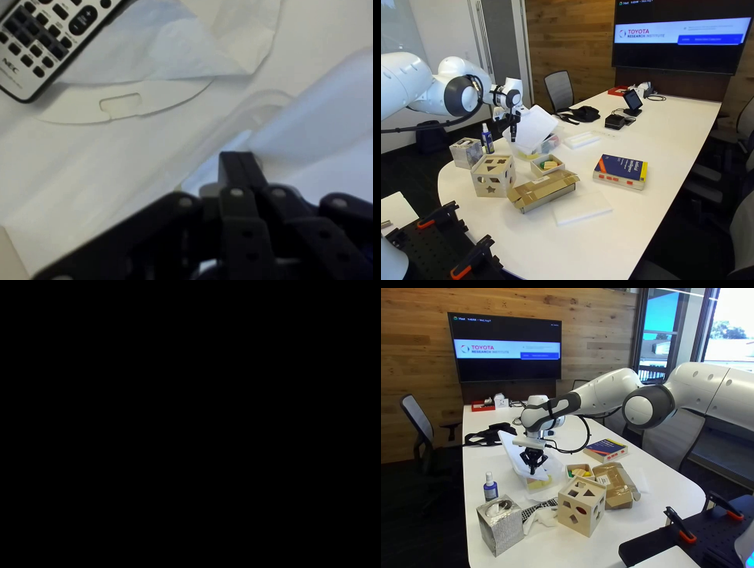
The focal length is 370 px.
Give the depth of the remote at pixel (x=44, y=28) relative to the camera. Measure in cm.

23.2 cm

Determine whether the spot at pixel (x=192, y=5) is positioned at a distance of less than 60 cm from the camera. Answer yes or no.

Yes

Which would the camera see as farther away: the spot at pixel (x=35, y=70) or the spot at pixel (x=94, y=254)?

The spot at pixel (x=35, y=70)

